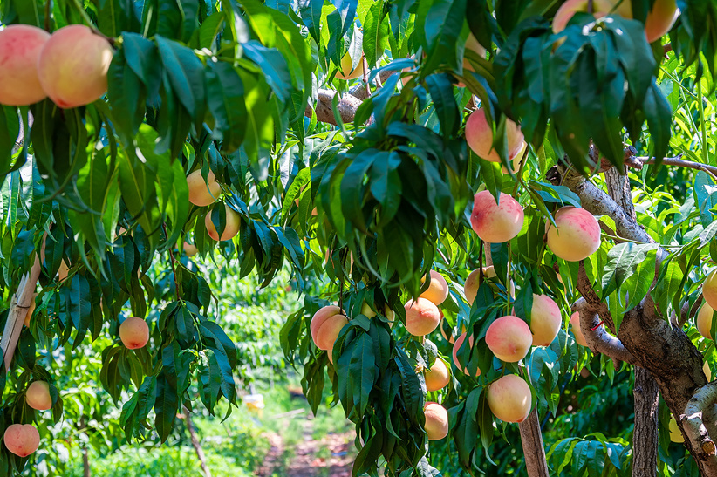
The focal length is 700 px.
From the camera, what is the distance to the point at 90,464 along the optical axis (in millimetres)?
5023

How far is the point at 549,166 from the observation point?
1194mm

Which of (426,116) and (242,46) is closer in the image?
(242,46)

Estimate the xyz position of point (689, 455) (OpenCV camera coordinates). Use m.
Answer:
(0.82, 0.54, 1.70)

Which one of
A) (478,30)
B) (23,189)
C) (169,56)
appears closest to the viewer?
(169,56)

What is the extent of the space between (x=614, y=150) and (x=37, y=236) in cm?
123

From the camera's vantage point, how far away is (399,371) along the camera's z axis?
1.14 metres

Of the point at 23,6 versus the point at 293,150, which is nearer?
the point at 23,6

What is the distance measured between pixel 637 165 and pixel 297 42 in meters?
0.91

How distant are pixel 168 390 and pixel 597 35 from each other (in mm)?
1216

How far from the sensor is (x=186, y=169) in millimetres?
1122

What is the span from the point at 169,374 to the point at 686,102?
116cm

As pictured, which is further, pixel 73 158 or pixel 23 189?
pixel 23 189

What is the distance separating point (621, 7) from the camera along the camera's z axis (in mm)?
567

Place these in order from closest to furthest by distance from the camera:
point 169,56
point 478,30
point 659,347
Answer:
point 169,56 → point 478,30 → point 659,347

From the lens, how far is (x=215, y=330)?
5.10 ft

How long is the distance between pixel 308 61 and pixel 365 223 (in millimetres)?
186

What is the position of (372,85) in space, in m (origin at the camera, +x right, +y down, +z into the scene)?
(0.03, -0.32, 1.46)

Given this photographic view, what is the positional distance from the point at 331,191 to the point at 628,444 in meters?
1.78

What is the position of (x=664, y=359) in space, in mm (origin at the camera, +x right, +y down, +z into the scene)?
(599, 237, 1356)

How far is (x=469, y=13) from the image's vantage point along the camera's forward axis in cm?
61

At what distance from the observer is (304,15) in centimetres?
104

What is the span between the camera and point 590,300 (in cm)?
140
